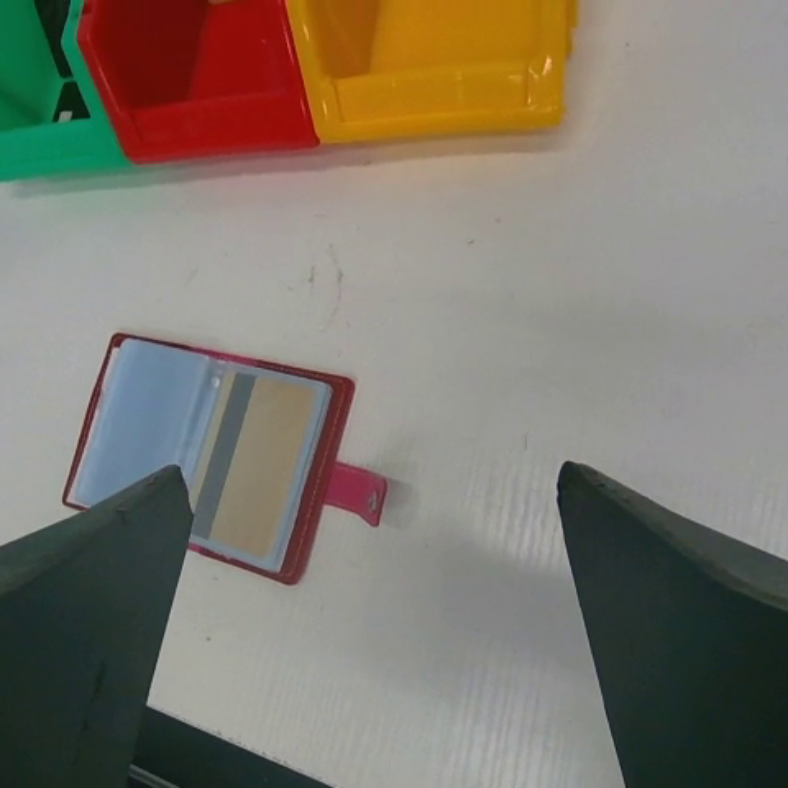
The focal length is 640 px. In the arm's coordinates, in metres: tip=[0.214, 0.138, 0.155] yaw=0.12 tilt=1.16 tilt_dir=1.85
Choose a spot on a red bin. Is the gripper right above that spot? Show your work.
Red bin: pixel (199, 77)
Spot straight below the gripper: (492, 516)
Gap right in the picture ≈ -0.166 m
Gap up in the picture ≈ 0.268 m
Picture right, in the arm's axes = (cos(yaw), sin(yaw)) = (cos(0.12), sin(0.12)) = (0.993, 0.120)
Picture up, in the arm's axes = (-sin(yaw), cos(yaw)) = (-0.120, 0.993)
Move = gap right × picture right + gap up × picture up = -0.166 × (0.993, 0.120) + 0.268 × (-0.120, 0.993) = (-0.197, 0.246) m
New position = tip + move = (0.214, 0.138) + (-0.197, 0.246) = (0.017, 0.384) m
Length of the move = √((-0.197)² + 0.246²) = 0.315 m
Lined up (within 0.02 m)? 0.315 ≥ 0.02, so no
